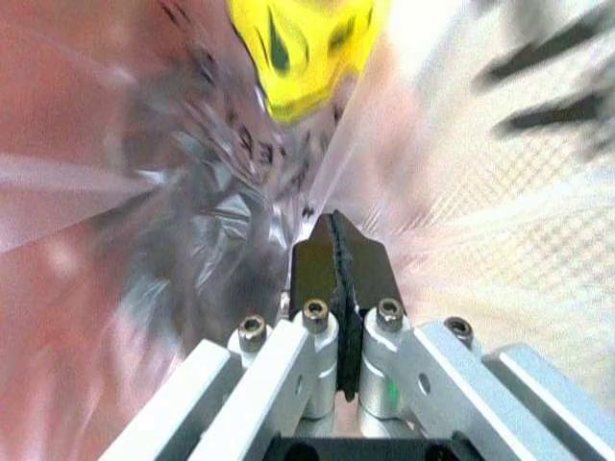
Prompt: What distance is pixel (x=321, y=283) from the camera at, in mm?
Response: Maybe 102 millimetres.

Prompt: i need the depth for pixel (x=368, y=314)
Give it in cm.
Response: 9 centimetres from the camera.

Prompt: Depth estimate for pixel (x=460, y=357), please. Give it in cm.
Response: Estimated at 7 centimetres.

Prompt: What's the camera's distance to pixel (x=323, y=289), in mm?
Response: 100 millimetres.

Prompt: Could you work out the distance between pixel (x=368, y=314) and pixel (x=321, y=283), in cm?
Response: Roughly 2 centimetres in a straight line.

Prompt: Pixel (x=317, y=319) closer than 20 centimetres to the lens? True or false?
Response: True.

